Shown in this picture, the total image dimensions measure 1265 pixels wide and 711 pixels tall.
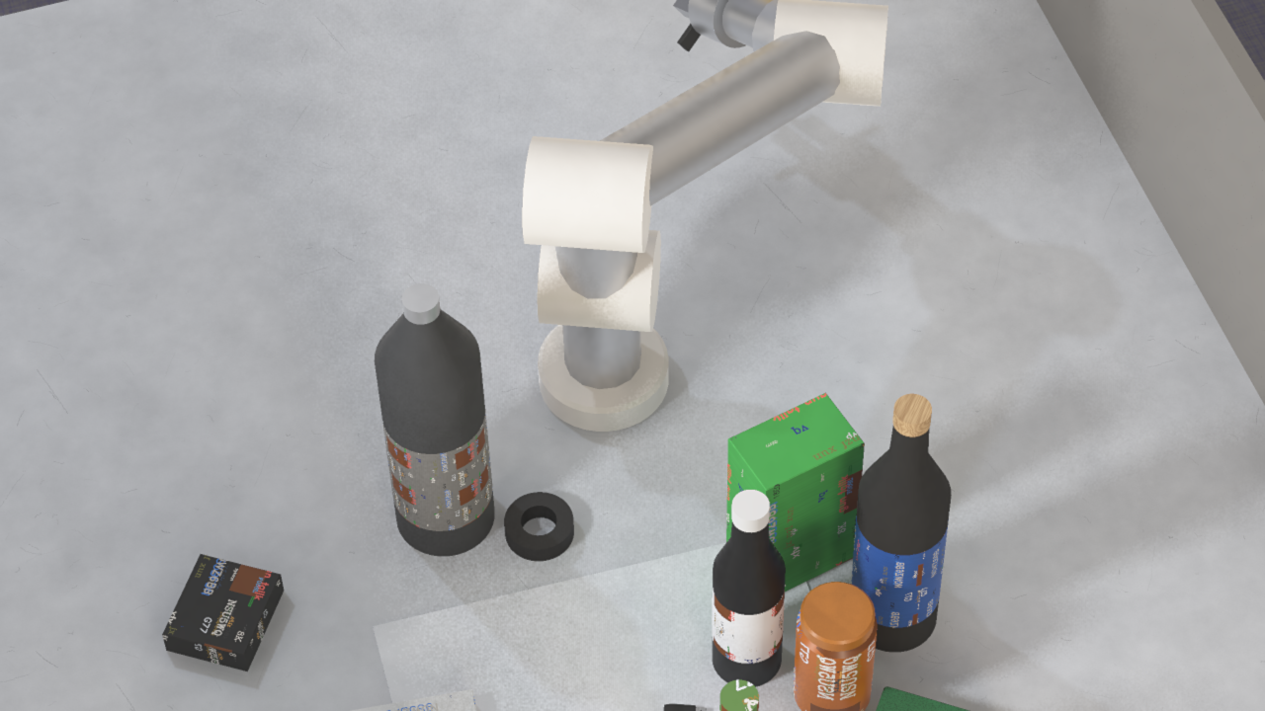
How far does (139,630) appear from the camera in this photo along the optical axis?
2.613 metres

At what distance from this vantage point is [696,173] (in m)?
2.550

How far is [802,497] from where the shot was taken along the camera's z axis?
2520 millimetres

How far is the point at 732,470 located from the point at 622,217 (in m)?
0.245

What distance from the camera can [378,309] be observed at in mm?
2826

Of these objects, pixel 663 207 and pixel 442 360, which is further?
pixel 663 207

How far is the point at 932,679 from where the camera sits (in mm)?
2570

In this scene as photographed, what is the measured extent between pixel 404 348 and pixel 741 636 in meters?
0.369

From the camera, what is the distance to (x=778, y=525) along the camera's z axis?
2533 mm

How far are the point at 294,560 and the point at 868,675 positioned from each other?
525 millimetres

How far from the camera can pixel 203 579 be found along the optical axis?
2611 mm

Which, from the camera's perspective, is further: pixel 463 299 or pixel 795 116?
pixel 463 299

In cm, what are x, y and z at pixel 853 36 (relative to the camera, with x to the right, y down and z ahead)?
(19.5, -28.3, 266.2)

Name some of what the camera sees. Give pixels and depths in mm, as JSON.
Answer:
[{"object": "box", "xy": [223, 612], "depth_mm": 2590}]

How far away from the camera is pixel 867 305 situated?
9.248ft

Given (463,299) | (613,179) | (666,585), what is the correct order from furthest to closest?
(463,299), (666,585), (613,179)

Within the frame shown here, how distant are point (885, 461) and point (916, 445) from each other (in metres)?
0.046

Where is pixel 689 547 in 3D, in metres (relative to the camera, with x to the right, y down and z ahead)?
(0.050, 0.170, 2.656)
